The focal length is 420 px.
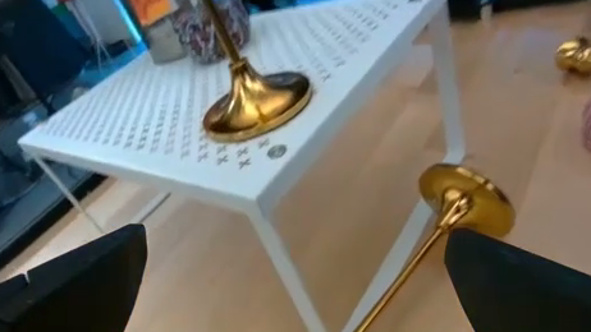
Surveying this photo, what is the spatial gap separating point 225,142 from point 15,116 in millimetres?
3476

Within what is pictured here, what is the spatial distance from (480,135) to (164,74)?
30.1 centimetres

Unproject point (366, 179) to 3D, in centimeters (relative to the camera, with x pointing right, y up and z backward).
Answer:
(6.7, -1.3, -41.0)

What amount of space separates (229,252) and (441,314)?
194mm

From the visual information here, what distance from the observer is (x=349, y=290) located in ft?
1.035

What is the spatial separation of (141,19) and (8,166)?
3096 mm

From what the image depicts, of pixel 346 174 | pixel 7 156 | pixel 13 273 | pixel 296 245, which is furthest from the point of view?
pixel 7 156

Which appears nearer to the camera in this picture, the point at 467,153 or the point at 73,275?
the point at 73,275

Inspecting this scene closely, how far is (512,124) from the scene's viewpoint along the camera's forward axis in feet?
1.334

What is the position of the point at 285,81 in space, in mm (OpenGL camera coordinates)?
(-6, 50, -244)

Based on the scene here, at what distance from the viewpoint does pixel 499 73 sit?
1.579ft

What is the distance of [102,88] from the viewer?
0.400m

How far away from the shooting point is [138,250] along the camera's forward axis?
0.100 meters

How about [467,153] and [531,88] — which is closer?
[467,153]

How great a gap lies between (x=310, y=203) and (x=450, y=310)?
16.7 centimetres

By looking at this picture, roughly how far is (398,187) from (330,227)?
73mm

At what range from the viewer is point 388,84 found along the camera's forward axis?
54.2 cm

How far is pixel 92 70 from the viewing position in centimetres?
367.9

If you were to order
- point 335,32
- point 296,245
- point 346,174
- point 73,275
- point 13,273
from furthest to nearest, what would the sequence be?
point 13,273
point 346,174
point 296,245
point 335,32
point 73,275

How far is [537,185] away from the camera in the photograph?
1.117 ft

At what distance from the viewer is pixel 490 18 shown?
1.947 ft

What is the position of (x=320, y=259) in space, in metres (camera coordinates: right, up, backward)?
(0.020, -0.079, -0.348)

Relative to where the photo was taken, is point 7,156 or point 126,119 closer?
point 126,119
